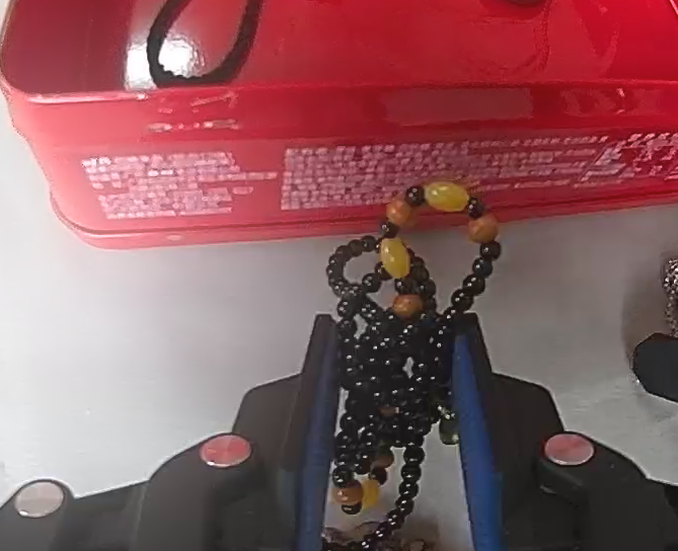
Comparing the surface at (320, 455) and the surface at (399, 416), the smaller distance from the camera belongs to the surface at (320, 455).
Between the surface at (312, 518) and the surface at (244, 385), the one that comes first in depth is the surface at (312, 518).
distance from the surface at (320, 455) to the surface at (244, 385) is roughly 3 inches
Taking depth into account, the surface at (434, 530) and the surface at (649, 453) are 3 inches apart.
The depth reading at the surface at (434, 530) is 6 inches.
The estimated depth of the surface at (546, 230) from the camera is 7 inches.
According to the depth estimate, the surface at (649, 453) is 6 inches from the camera.
